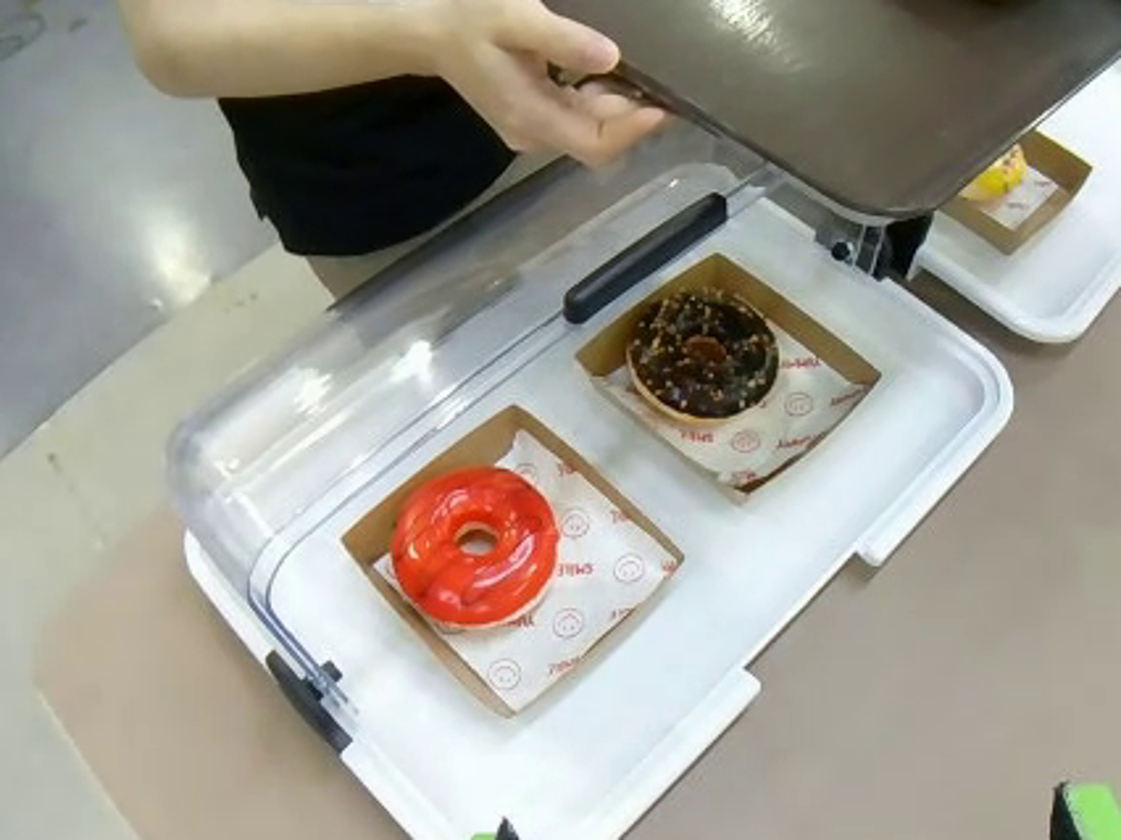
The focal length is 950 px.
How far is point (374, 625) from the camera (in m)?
0.503
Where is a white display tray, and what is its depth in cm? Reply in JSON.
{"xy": [574, 767], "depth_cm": 48.0}
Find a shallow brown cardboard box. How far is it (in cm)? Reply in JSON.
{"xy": [490, 438], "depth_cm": 54.0}
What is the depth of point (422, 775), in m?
0.469
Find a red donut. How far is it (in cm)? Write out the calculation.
Location: (474, 549)
Endpoints: (393, 546), (556, 546)
Size in pixels = 556 − 393 = 163 px
Actual size ≈ 8.8 cm
Depth = focal length × actual size ÷ size in pixels = 950 × 8.8 ÷ 163 = 51.3 cm
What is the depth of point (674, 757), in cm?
46.9
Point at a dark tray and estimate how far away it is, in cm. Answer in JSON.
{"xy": [772, 25], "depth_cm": 47.0}
